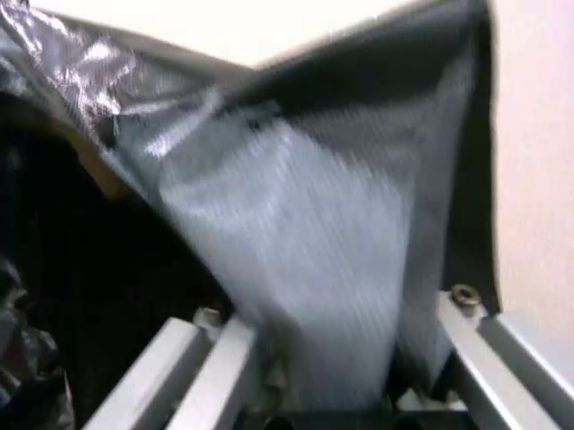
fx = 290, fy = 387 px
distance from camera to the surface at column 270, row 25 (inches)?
14.2
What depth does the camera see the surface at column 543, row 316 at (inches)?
11.1
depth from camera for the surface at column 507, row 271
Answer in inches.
11.5
